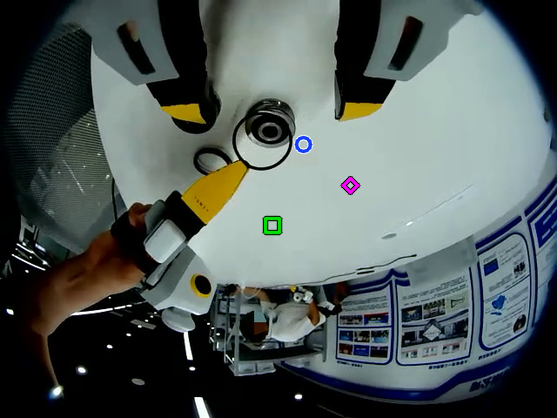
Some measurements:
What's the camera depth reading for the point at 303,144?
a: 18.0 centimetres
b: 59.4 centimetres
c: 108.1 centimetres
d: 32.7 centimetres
a
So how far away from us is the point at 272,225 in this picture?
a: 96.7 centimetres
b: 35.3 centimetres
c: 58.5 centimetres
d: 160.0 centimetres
b
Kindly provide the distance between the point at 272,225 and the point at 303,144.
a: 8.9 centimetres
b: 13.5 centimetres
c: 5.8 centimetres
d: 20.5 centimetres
d
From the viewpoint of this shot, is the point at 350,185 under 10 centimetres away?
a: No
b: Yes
a
